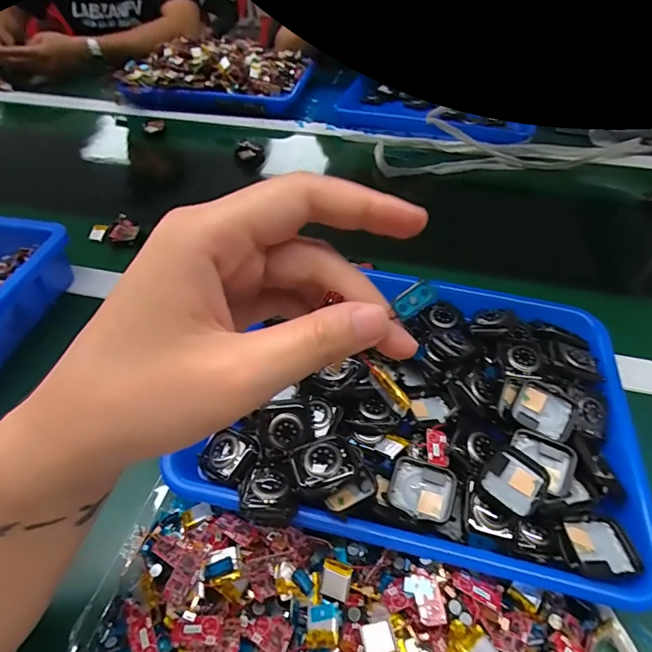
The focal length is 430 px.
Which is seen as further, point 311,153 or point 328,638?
point 311,153

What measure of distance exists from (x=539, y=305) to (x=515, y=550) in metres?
0.225

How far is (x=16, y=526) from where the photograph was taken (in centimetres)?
14.7

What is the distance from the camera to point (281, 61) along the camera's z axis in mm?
833

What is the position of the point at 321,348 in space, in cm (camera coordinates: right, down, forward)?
(-0.1, 0.7, 13.2)

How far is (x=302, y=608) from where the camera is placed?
10.20 inches

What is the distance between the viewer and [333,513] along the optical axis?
269mm

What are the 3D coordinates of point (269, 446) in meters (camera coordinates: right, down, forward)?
(-0.039, 0.083, 0.298)

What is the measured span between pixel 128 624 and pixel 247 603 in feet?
0.240

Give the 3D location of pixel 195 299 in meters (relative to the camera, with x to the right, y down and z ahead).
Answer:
(-0.036, -0.007, 0.119)

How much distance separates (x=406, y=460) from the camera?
0.300 m

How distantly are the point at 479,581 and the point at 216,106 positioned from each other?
2.592ft

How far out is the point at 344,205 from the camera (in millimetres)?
135

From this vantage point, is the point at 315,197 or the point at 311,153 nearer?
the point at 315,197

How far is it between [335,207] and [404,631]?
0.247 m

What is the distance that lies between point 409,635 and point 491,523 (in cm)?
8.3

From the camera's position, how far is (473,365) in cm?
35.4

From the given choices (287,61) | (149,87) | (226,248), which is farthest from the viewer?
(287,61)

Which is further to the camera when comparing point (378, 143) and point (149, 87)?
point (149, 87)

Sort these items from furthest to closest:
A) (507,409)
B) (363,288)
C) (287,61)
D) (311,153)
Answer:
(311,153) → (287,61) → (507,409) → (363,288)

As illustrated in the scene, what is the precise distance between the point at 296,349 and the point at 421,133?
0.702 metres

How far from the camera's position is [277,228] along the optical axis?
128mm

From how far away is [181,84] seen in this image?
2.532 ft
